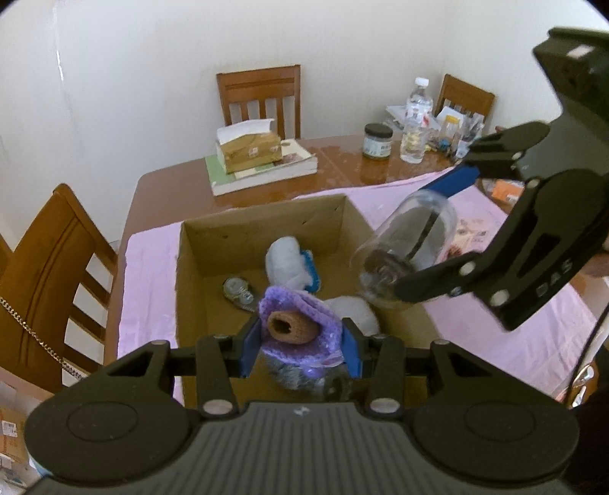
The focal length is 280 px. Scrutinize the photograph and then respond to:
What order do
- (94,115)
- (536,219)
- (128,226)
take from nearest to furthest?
(536,219), (128,226), (94,115)

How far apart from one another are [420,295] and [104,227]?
177.0 cm

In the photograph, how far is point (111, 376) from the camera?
0.218ft

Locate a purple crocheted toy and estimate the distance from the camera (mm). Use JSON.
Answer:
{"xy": [299, 328], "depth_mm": 132}

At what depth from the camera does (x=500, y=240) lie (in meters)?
0.106

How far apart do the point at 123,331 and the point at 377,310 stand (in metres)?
0.351

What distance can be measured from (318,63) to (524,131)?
1.336 m

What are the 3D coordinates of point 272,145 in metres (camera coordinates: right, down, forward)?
(-0.062, -0.239, 0.583)

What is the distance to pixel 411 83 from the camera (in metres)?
1.343

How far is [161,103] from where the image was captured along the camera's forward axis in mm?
1078

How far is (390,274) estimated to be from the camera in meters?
0.162

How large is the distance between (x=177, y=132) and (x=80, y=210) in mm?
928

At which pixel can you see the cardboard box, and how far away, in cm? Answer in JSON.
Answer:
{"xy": [263, 221], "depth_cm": 36.1}

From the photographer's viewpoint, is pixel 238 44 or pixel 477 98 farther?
pixel 477 98

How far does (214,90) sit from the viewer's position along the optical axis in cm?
112.4

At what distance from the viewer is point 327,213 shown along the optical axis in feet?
1.251

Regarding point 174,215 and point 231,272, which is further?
point 174,215

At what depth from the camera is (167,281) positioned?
1.334ft

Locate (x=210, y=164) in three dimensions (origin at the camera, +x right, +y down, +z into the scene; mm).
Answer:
(-213, -215, 622)
